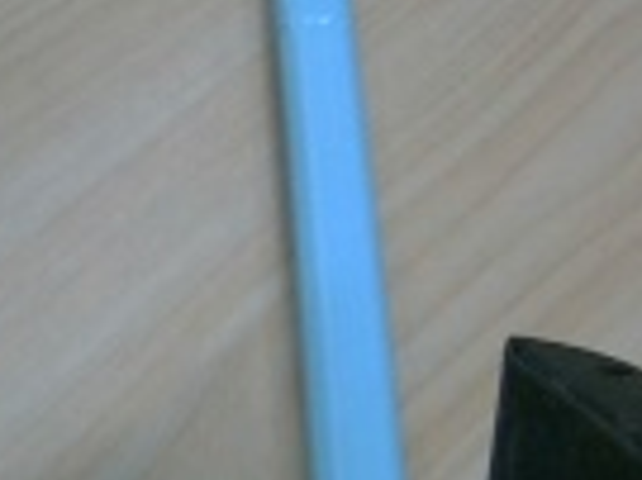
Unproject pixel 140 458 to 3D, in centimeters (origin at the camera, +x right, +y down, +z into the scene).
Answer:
(-2.4, 2.9, 13.4)

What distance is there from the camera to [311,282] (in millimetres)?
151

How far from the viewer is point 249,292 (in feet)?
0.493

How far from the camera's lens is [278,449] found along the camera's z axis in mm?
140

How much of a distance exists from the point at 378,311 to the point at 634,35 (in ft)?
0.256

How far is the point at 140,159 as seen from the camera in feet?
0.509

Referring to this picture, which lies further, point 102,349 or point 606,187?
point 606,187

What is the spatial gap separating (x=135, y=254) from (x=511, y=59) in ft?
0.249

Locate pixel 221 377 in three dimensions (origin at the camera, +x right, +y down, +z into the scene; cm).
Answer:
(-1.4, 1.9, 14.3)

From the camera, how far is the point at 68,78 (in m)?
0.158

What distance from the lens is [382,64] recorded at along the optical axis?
0.582 feet

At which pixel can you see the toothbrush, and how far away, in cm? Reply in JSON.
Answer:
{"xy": [330, 192], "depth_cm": 15.8}

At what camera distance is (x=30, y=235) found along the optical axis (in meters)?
0.144

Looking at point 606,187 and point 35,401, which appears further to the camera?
point 606,187

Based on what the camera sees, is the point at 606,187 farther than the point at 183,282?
Yes

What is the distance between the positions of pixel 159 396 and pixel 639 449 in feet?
0.239

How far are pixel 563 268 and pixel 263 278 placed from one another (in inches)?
1.87

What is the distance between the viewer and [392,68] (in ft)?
0.583
